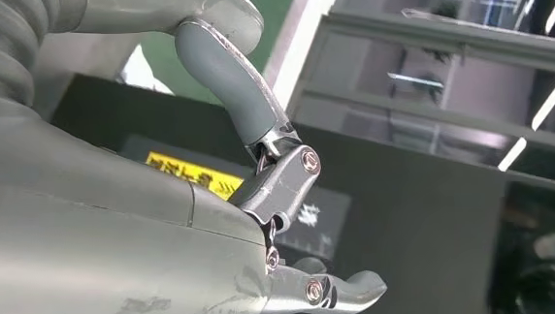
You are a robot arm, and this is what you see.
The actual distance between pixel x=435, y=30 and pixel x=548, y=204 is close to 2.330 m.
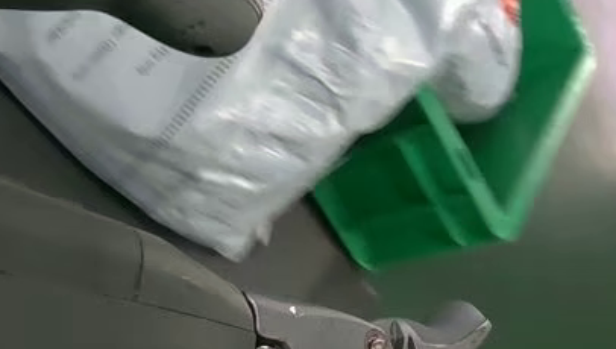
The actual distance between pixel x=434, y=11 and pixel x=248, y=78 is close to 0.091 m.
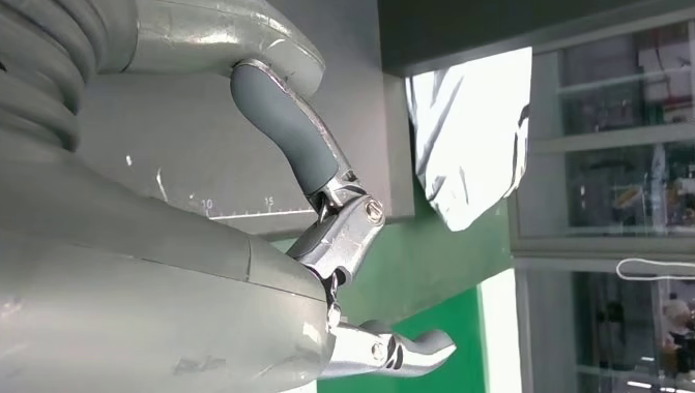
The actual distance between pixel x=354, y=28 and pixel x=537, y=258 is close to 1.978 m.
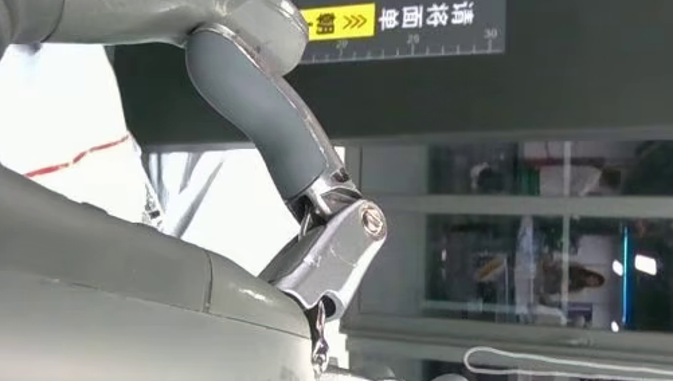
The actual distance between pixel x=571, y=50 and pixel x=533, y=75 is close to 0.022 m.
